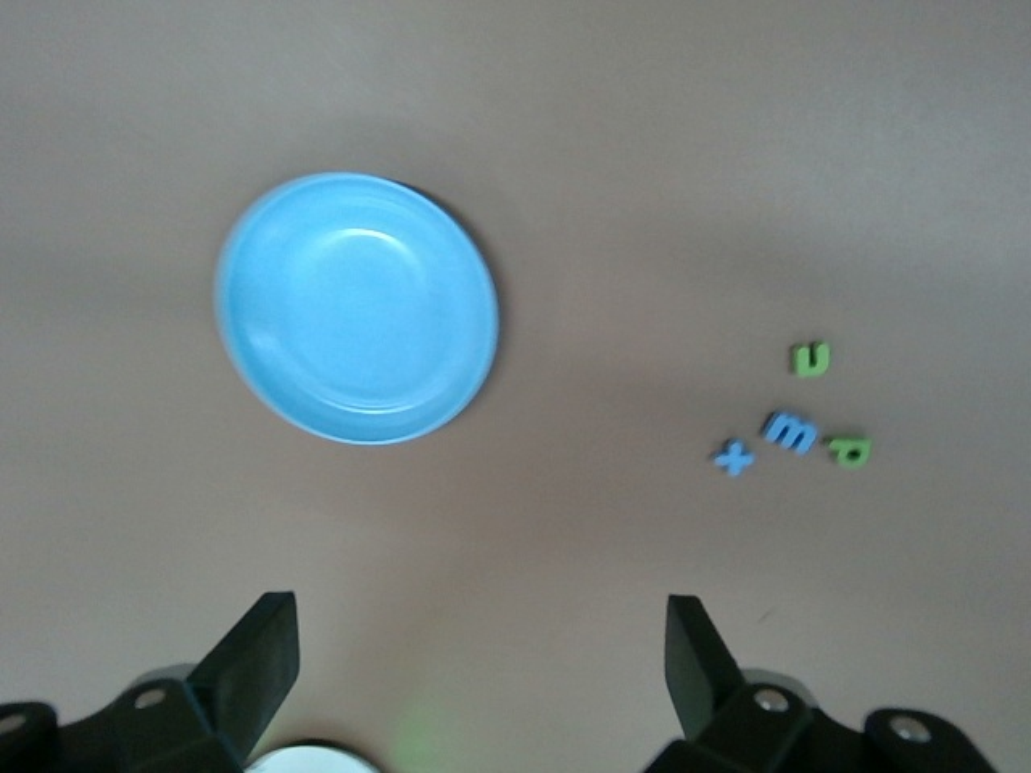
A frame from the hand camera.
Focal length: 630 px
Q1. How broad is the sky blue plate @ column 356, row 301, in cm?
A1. 20.1 centimeters

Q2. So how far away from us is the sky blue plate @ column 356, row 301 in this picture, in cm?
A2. 46.4 centimeters

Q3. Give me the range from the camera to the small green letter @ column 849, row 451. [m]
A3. 0.498 meters

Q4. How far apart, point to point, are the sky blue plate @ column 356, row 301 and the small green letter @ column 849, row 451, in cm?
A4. 40.4 centimeters

